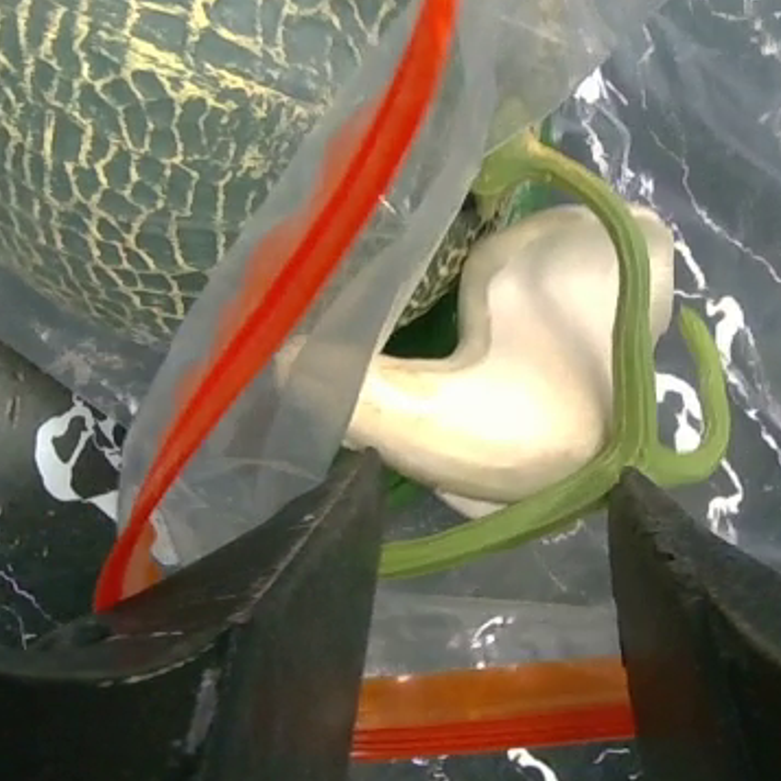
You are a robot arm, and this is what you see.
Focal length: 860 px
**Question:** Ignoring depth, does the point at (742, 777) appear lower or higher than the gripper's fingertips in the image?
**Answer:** lower

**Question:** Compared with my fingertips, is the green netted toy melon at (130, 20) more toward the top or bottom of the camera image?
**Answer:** top

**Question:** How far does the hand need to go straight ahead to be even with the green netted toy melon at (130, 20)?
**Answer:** 4.1 centimeters

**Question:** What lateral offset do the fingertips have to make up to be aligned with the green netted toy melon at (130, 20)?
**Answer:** left 5.4 centimeters

